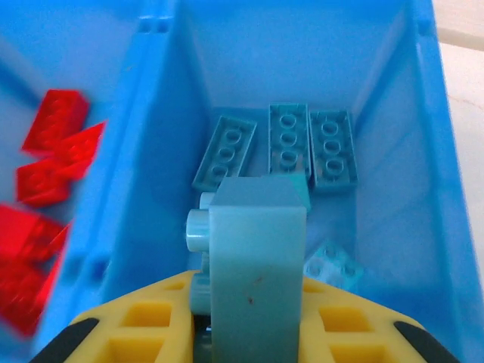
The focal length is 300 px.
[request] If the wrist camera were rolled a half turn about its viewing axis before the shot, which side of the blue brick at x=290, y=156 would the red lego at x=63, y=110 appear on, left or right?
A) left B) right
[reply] B)
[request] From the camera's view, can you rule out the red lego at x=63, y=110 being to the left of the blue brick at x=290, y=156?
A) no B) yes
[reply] A)
